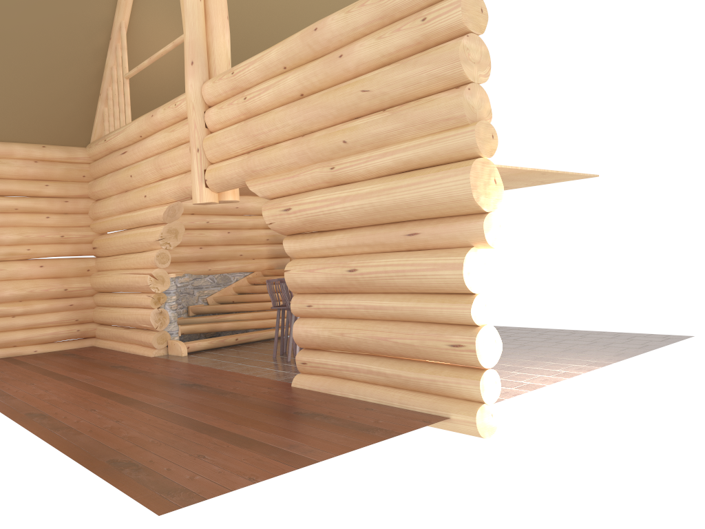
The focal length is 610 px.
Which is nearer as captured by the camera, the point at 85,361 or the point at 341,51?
the point at 341,51

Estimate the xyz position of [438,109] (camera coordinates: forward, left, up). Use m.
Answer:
(5.91, -0.84, 1.50)

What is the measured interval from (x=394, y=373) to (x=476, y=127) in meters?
2.68

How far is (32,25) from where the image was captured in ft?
37.5

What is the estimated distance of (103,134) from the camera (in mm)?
13422

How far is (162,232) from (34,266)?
12.3ft

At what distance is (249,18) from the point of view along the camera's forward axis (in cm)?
1378

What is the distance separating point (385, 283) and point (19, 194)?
31.5ft

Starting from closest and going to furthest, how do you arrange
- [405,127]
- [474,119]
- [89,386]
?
[474,119] → [405,127] → [89,386]

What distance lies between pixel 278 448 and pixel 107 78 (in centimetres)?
1027

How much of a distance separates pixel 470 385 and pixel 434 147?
7.65ft

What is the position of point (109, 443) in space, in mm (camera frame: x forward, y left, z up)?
(5664, 2258, -1664)

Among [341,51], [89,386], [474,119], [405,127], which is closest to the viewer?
[474,119]

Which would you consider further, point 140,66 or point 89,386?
point 140,66

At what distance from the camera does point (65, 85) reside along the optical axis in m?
12.5

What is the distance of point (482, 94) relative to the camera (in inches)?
233

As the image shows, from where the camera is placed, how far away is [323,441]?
534 cm

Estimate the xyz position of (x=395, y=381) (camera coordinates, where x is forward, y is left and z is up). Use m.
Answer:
(6.53, -0.46, -1.25)

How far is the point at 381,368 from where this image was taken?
22.0 ft

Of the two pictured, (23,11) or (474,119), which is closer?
(474,119)

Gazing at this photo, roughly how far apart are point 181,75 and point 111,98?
1.69 m

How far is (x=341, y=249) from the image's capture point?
23.9ft

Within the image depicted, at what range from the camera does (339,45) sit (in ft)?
23.7
